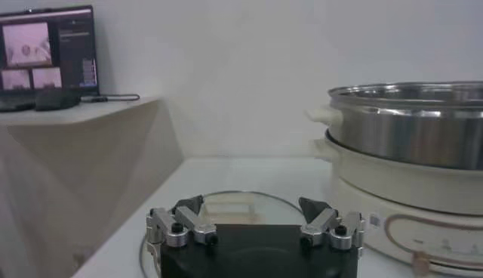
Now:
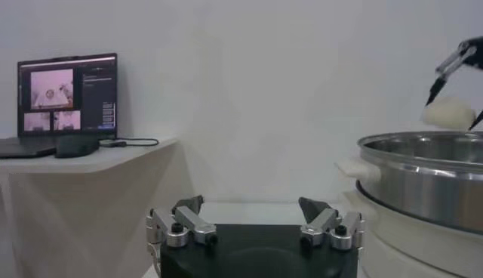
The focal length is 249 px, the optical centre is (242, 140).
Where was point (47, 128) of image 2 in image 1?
[28, 87]
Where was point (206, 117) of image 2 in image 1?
[188, 73]
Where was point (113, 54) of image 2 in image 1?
[88, 6]
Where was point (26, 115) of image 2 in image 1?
[3, 73]
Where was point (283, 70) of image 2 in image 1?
[265, 23]
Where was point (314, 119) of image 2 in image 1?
[295, 74]
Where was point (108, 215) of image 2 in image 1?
[98, 172]
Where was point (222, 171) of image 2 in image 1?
[206, 127]
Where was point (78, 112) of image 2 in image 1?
[58, 69]
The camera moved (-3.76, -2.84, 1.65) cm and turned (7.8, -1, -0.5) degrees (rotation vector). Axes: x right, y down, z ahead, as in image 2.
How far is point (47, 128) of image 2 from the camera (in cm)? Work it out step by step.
In image 1: (28, 87)
Lens distortion: small
Corrected for the turn = (28, 87) rotated by (-7.8, 1, 0.5) degrees = (40, 120)
Parallax in y = 120 - 128 = -8 px, too small to triangulate
Depth by eye: about 76.4 cm
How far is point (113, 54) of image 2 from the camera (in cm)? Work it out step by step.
In image 1: (88, 6)
Lens distortion: small
Corrected for the turn = (88, 6) rotated by (-7.8, 1, 0.5) degrees = (104, 47)
Parallax in x = 104 - 113 = -9 px, too small to triangulate
Depth by eye: about 73.5 cm
